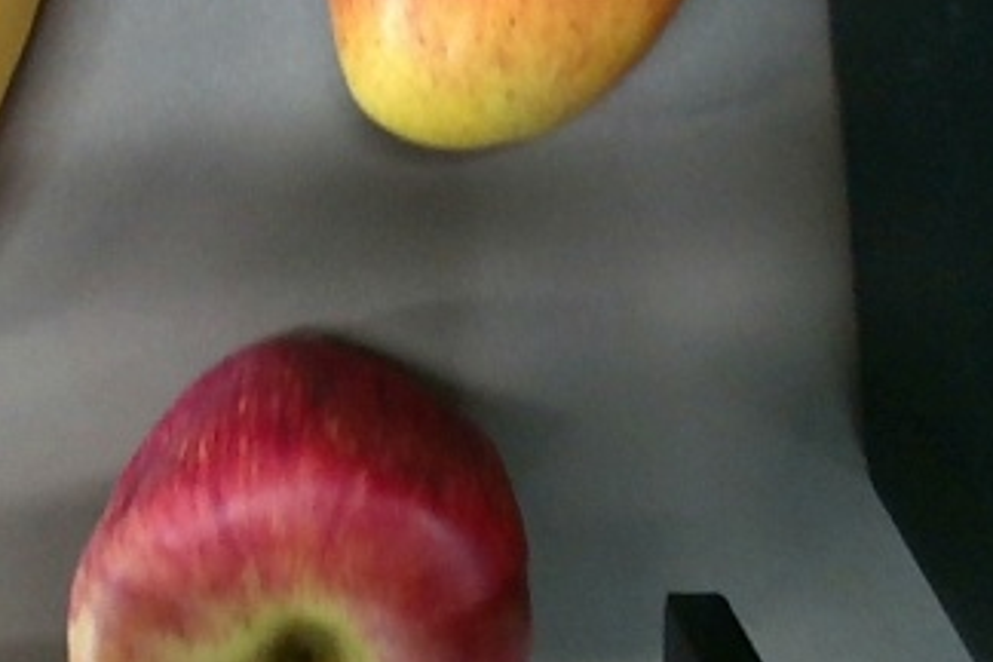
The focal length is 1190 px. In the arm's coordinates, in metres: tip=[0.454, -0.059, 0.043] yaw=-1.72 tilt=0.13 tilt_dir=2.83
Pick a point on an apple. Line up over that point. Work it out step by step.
Apple: pixel (301, 583)
Going straight down, the gripper lands at: (321, 624)
Gap right in the picture ≈ -0.002 m
Gap up in the picture ≈ 0.009 m
Picture right, in the arm's axes = (cos(yaw), sin(yaw)) = (cos(-1.72), sin(-1.72)) = (-0.149, -0.989)
Picture up, in the arm's axes = (-sin(yaw), cos(yaw)) = (0.989, -0.149)
Move = gap right · picture right + gap up · picture up = -0.002 · (-0.149, -0.989) + 0.009 · (0.989, -0.149) = (0.009, 0.001) m
New position = tip + move = (0.454, -0.059) + (0.009, 0.001) = (0.463, -0.058) m
Length of the move = √(0.009² + 0.001²) = 0.009 m
Lined up before the move (within 0.02 m)? 0.009 < 0.02, so yes
